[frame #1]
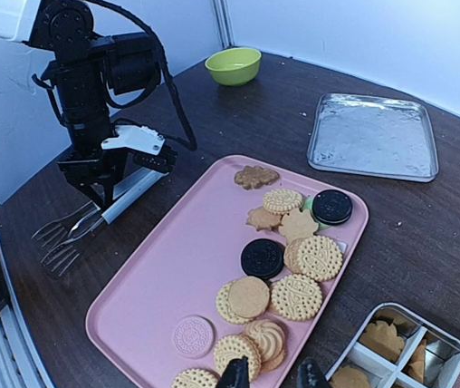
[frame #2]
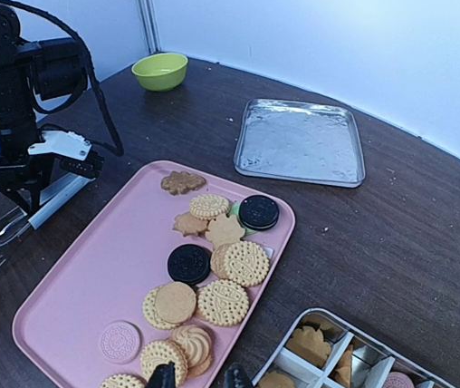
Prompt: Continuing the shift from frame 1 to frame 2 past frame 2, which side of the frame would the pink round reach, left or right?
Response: Left.

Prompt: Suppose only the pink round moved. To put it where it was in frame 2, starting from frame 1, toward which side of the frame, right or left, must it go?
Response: Left.

